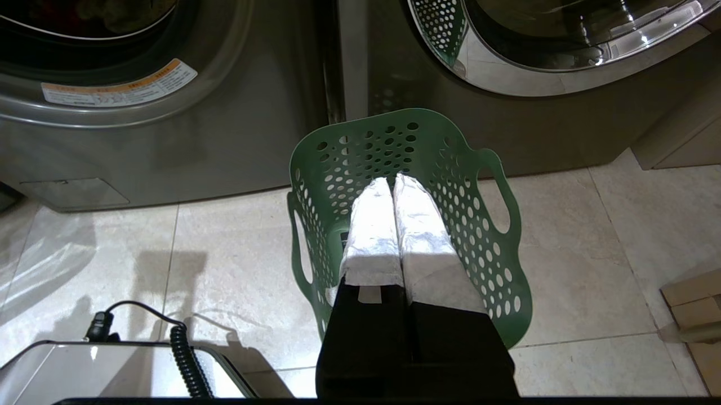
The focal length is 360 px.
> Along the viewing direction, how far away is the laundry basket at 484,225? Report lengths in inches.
~22.3 inches
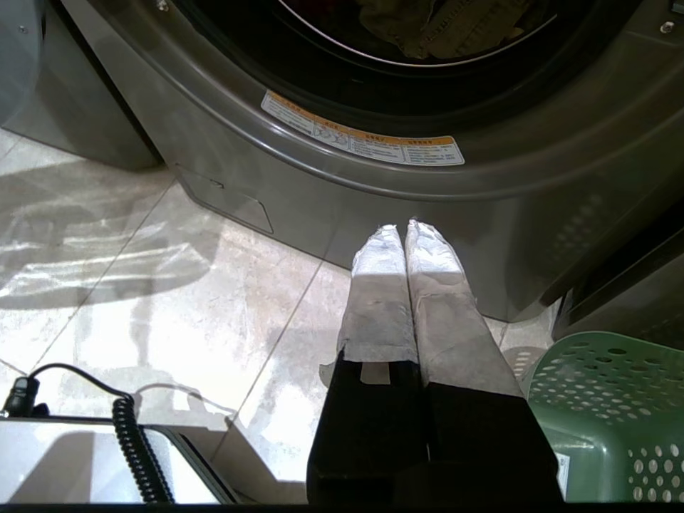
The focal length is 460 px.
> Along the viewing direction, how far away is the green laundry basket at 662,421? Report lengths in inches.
~22.6 inches
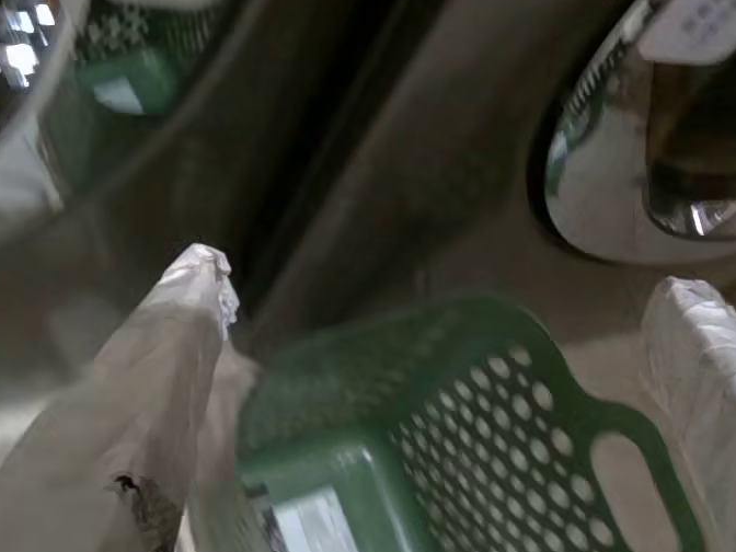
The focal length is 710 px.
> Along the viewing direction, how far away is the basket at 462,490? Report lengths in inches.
~26.5 inches
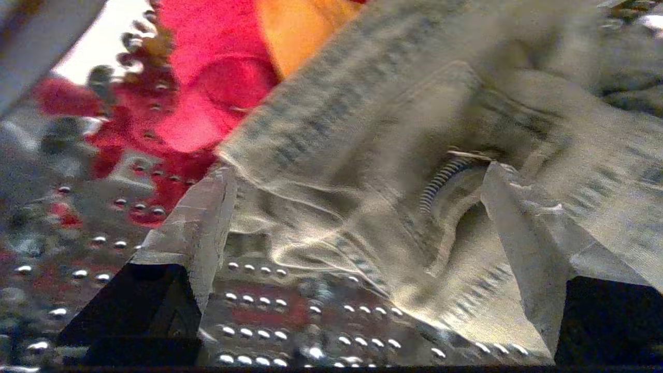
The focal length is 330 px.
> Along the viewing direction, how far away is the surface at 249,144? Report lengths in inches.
~6.0 inches
